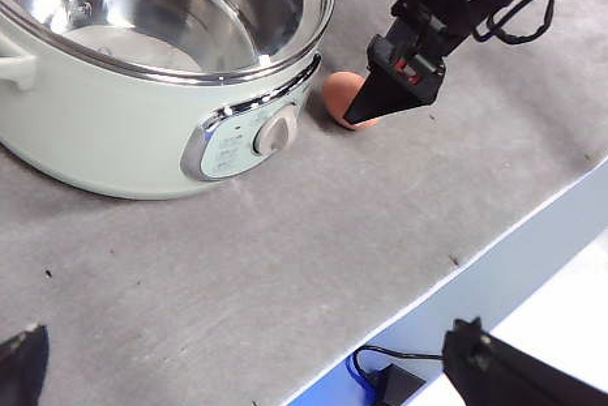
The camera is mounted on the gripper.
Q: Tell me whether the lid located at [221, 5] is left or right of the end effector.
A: Left
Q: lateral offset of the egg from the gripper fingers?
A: Right 82 millimeters
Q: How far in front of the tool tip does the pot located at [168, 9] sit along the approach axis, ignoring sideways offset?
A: 404 millimeters
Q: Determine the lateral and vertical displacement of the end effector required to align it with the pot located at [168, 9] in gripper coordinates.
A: Left 66 millimeters / up 65 millimeters
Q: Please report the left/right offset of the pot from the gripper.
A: Left 66 millimeters
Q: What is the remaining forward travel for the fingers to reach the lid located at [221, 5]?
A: 401 millimeters
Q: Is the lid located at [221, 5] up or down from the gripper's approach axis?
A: Up
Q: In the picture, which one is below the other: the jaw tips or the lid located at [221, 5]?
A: The jaw tips
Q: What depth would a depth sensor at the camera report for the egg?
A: 527 millimeters
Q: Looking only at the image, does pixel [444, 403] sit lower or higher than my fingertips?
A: Lower
